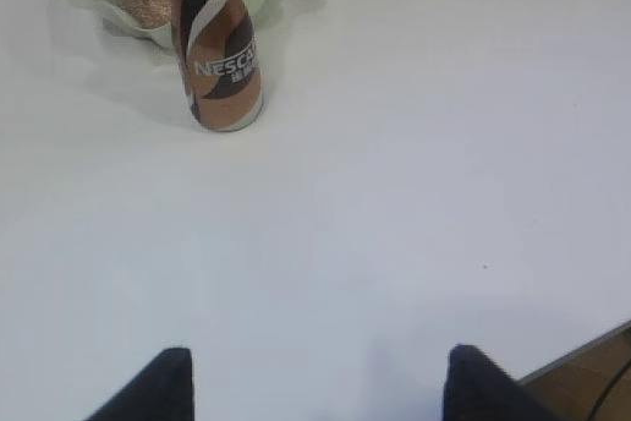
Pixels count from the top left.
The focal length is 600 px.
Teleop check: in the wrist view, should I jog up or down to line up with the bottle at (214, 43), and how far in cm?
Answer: Up: 4.6 cm
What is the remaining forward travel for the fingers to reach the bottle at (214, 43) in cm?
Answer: 31.6 cm
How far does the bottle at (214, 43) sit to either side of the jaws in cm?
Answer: Left: 6.6 cm
